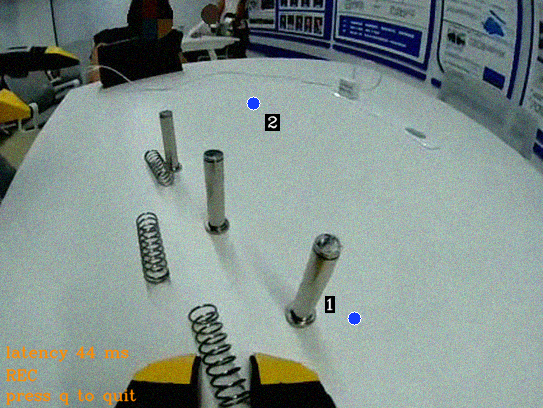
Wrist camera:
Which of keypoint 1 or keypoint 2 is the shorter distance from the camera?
keypoint 1
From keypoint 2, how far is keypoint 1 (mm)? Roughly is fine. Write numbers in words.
three hundred sixty-six millimetres
